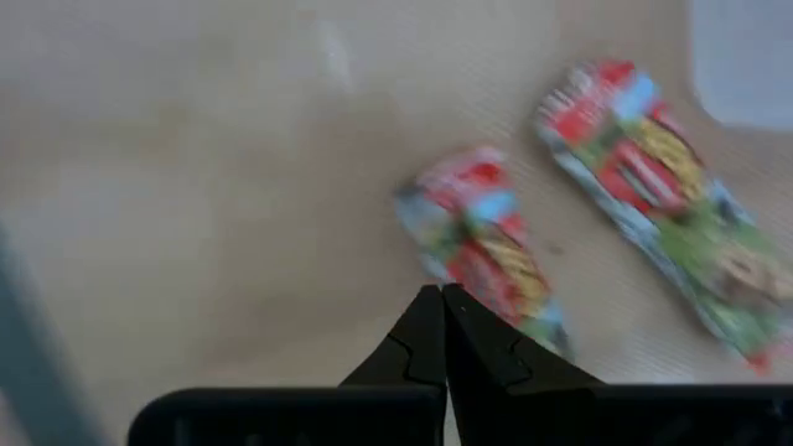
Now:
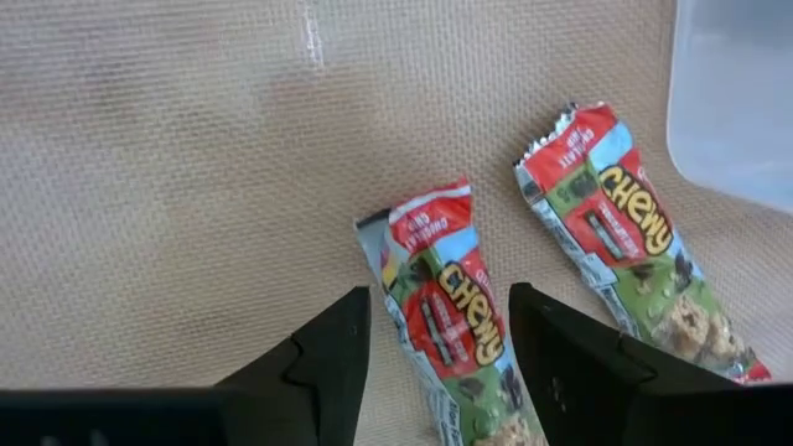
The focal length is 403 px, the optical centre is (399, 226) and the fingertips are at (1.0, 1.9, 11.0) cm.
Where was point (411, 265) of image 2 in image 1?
[451, 229]
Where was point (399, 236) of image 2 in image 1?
[437, 202]
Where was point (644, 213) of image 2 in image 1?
[679, 161]
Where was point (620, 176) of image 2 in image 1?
[650, 128]
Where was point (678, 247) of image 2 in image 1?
[719, 190]
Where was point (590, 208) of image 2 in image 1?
[621, 160]
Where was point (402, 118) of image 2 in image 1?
[425, 99]
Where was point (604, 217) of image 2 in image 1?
[636, 167]
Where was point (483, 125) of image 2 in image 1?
[504, 93]
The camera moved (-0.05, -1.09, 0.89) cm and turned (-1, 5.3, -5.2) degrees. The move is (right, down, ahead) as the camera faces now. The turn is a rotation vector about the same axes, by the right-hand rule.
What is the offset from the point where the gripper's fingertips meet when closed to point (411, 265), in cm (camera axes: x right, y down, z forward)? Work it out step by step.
Same point in image 1: (451, 229)
Lens distortion: small
Corrected for the turn = (451, 229) rotated by (1, -5.3, 5.2) degrees = (413, 225)
Shift in y = 225 - 265 = -40 px
Pixels from centre = 225 - 226 = -1 px
Depth = (focal length * move down - pixels from centre * move ahead) / shift = (403 * (-1.09) - (-1) * 0.89) / (-40) = (-439.27 - (-0.89)) / (-40) = -438.38 / (-40) = 11.0 cm
Right of the camera = (x - centre x) * depth / focal length = (411 - 399) * 11.0 / 403 = 0.3 cm
Down from the camera = (y - centre y) * depth / focal length = (265 - 226) * 11.0 / 403 = 1.1 cm
From the fingertips = (right, down, depth) - fingertips = (0.3, 1.1, 11.0) - (1.0, 1.9, 11.0) = (-0.7, -0.8, 0.0) cm
If I closed now, would that point be between the fingertips? yes
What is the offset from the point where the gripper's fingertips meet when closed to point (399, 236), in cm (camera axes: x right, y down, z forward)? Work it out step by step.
Same point in image 1: (437, 202)
Lens distortion: small
Corrected for the turn = (437, 202) rotated by (1, -5.3, 5.2) degrees = (402, 197)
Shift in y = 197 - 236 = -39 px
Pixels from centre = 197 - 226 = -29 px
Depth = (focal length * move down - pixels from centre * move ahead) / shift = (403 * (-1.09) - (-29) * 0.89) / (-39) = (-439.27 - (-25.81)) / (-39) = -413.46 / (-39) = 10.6 cm
Right of the camera = (x - centre x) * depth / focal length = (399 - 399) * 10.6 / 403 = 0.0 cm
Down from the camera = (y - centre y) * depth / focal length = (236 - 226) * 10.6 / 403 = 0.3 cm
From the fingertips = (right, down, depth) - fingertips = (0.0, 0.3, 10.6) - (1.0, 1.9, 11.0) = (-1.0, -1.6, -0.4) cm
If I closed now, would that point be between the fingertips? maybe
